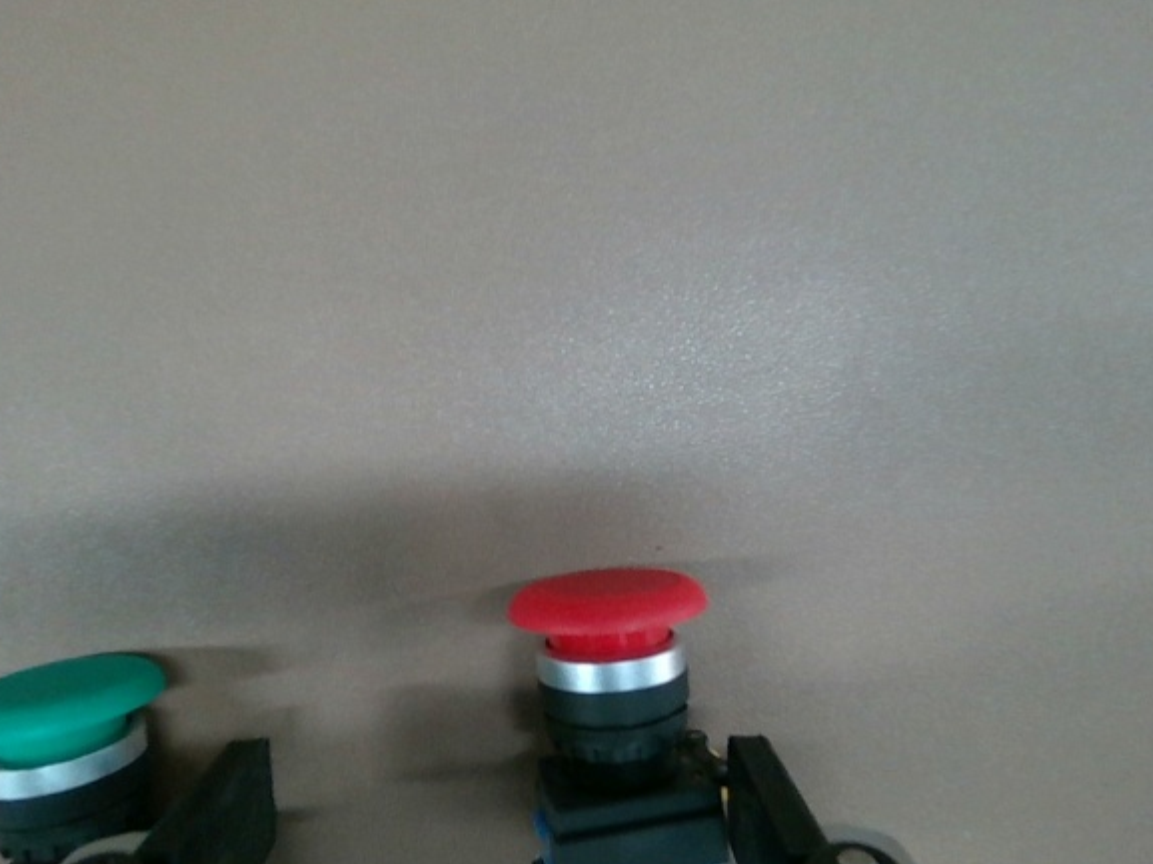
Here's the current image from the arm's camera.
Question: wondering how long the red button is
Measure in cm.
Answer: 3.8 cm

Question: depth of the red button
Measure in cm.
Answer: 15.0 cm

